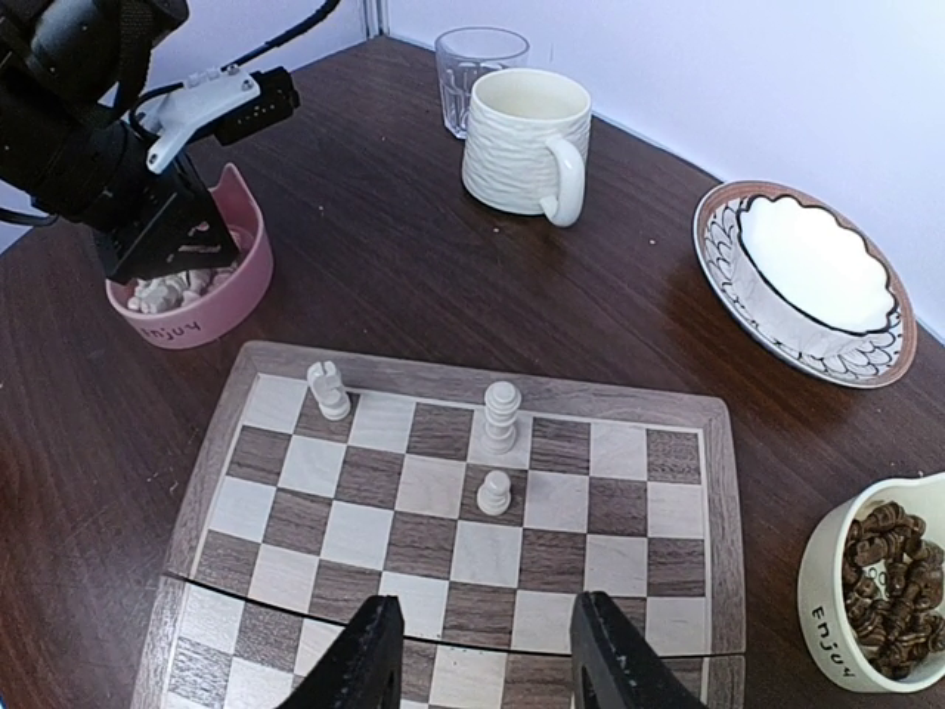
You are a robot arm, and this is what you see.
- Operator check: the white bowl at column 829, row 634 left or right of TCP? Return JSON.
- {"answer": "right"}
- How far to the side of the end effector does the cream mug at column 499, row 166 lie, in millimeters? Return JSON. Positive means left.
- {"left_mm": -12}
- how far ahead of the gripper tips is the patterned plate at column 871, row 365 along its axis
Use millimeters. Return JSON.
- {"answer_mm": 199}
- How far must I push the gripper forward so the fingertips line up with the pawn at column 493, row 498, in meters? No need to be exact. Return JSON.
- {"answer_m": 0.11}
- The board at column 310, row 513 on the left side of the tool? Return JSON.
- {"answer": true}
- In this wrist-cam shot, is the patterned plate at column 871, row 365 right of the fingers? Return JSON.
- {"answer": true}
